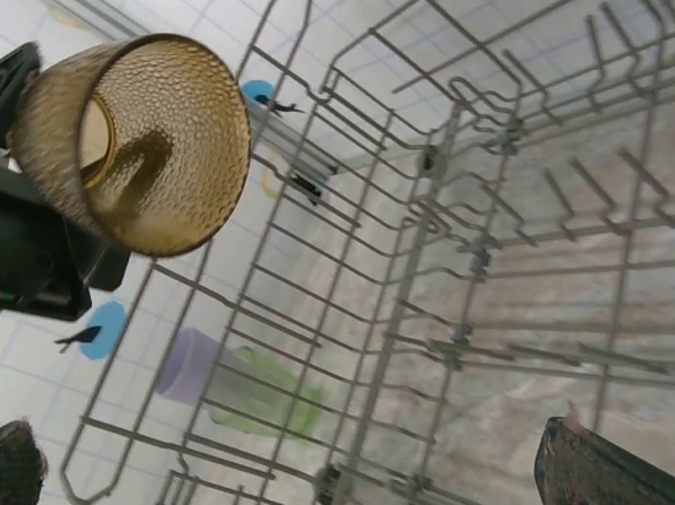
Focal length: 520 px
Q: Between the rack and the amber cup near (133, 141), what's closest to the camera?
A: the amber cup
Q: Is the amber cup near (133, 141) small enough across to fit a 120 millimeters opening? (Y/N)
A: Y
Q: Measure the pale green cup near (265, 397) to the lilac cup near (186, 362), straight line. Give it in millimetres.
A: 95 millimeters
